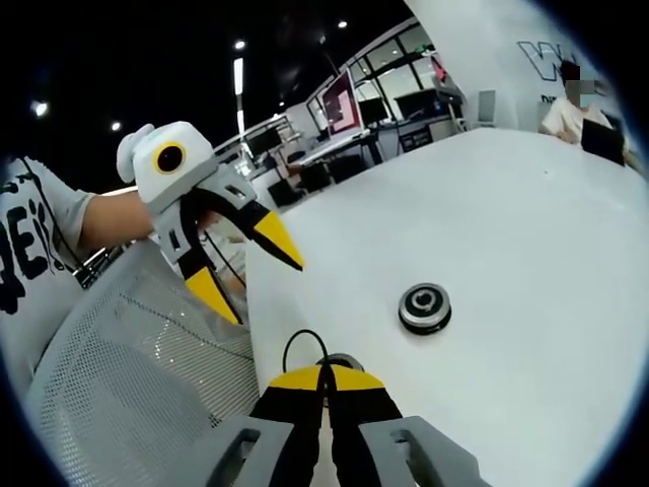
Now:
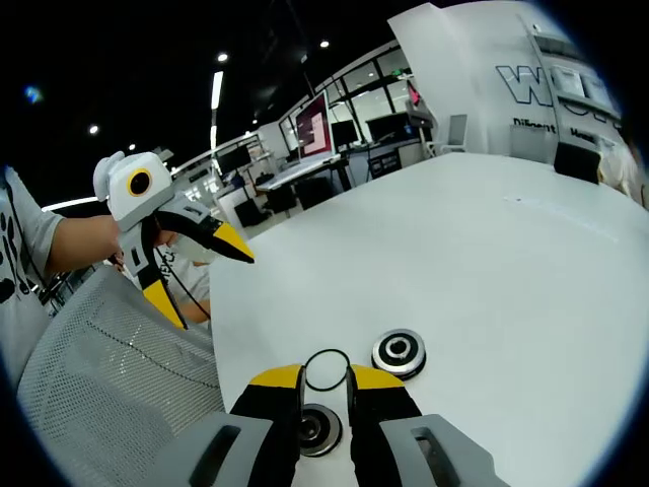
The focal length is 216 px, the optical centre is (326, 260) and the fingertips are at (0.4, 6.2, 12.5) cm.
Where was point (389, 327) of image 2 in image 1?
[415, 282]
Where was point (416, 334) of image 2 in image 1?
[441, 288]
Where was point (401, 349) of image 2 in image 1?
[426, 301]
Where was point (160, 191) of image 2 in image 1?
[197, 165]
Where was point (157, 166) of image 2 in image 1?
[192, 137]
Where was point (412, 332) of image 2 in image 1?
[437, 286]
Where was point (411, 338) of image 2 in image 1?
[436, 291]
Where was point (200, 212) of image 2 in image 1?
[243, 194]
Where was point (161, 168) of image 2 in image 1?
[197, 139]
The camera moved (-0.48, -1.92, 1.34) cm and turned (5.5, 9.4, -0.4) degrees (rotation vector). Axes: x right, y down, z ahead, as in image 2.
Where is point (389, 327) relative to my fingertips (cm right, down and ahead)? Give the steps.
Match in image 1: (415, 282)
Lens distortion: too large to triangulate
Estimated depth ≈ 18.9 cm
Right of the camera ≈ 5.9 cm
Down from the camera ≈ 6.2 cm
Offset = (right, down, depth) - fingertips = (5.9, 6.2, 18.9) - (0.4, 6.2, 12.5) = (5.5, 0.0, 6.4) cm
Between the fingers? no
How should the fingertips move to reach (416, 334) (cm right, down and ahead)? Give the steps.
Match in image 1: (441, 288)
Lens distortion: too large to triangulate
Estimated depth ≈ 15.3 cm
Right of the camera ≈ 7.1 cm
Down from the camera ≈ 5.8 cm
Offset = (right, down, depth) - fingertips = (7.1, 5.8, 15.3) - (0.4, 6.2, 12.5) = (6.7, -0.4, 2.8) cm
Between the fingers? no
